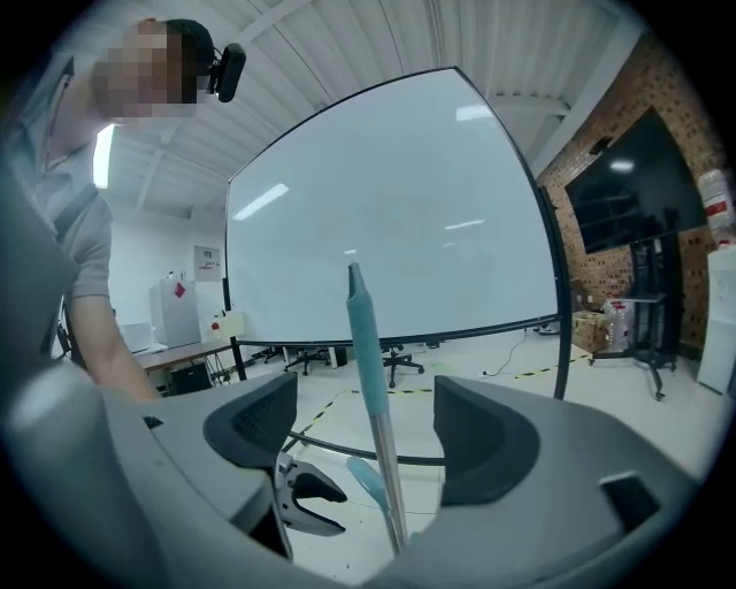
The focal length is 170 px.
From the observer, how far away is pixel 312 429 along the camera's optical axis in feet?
3.577

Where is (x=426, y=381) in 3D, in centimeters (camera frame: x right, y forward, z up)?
(59.3, 154.8, -86.2)

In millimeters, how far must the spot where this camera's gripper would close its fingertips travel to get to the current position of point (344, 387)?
1897

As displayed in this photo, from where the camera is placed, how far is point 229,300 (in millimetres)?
676

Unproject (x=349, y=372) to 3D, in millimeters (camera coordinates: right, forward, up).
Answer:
(-209, 2073, -991)

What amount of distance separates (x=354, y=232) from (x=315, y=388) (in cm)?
186.7

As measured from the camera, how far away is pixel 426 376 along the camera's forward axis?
1.627 m

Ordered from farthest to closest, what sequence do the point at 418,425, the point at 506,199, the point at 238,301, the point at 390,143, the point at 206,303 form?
the point at 206,303, the point at 418,425, the point at 238,301, the point at 390,143, the point at 506,199

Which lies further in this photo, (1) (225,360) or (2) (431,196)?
(1) (225,360)

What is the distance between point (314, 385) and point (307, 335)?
163.4cm

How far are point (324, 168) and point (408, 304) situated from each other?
0.482m

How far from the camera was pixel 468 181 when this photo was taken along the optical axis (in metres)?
0.339

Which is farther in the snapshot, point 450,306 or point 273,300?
point 273,300

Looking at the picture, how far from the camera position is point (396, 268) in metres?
0.422

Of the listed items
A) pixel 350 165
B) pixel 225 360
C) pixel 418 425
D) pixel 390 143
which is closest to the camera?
pixel 390 143

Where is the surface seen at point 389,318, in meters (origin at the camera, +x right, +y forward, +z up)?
(0.060, 0.438, -0.063)

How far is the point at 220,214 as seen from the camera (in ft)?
7.395

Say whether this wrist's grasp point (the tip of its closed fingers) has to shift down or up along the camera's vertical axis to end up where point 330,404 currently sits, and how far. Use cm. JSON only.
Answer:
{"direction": "down", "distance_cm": 97.1}

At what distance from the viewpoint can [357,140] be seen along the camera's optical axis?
425 mm

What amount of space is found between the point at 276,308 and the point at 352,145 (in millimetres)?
590

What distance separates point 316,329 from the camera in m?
0.519

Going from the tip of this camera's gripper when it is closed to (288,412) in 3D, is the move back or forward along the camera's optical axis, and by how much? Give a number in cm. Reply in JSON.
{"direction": "back", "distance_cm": 3.9}

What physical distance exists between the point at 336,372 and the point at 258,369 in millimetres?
1367

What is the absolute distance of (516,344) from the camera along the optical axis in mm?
1707

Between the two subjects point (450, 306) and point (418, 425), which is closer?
point (450, 306)

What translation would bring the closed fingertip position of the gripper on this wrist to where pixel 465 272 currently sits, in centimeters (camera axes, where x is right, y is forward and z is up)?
(23.6, 25.9, 10.3)

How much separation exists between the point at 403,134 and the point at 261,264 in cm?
63.1
